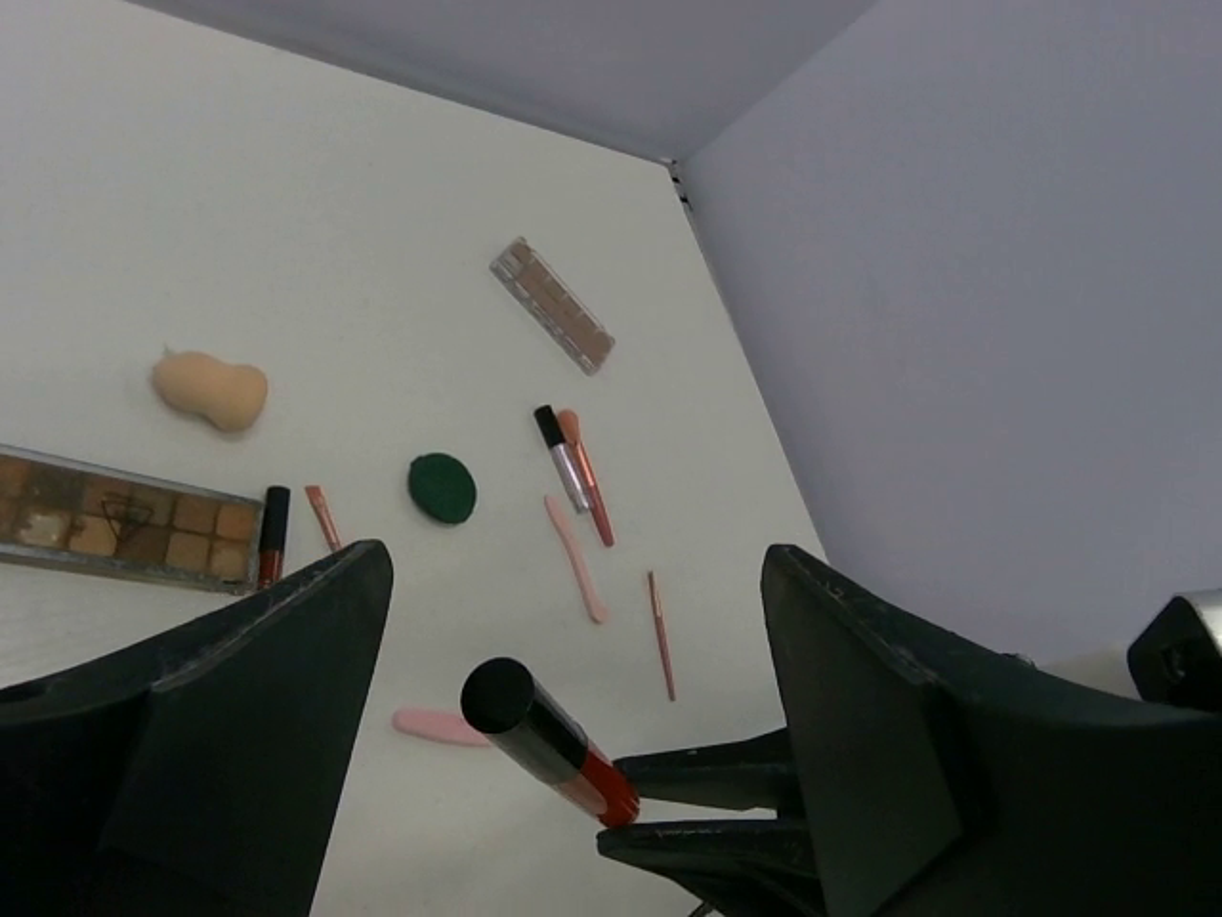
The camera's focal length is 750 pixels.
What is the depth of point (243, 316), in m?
0.456
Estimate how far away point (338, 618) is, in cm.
12.2
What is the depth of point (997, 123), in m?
0.733
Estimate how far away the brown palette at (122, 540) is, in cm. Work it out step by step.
Real span ≈ 5.1 cm
Opposite edges: (115, 575), (135, 476)
Span in pixels = √((135 − 115)² + (575 − 476)²) = 101 px
Distance from the camera = focal length × real span / span in pixels = 750 × 5.1 / 101 = 37.9 cm
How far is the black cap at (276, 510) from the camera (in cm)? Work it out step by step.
Real span ≈ 3.6 cm
Opposite edges: (272, 548), (279, 485)
Span in pixels = √((279 − 272)² + (548 − 485)²) = 63 px
Distance from the camera = focal length × real span / span in pixels = 750 × 3.6 / 63 = 42.9 cm
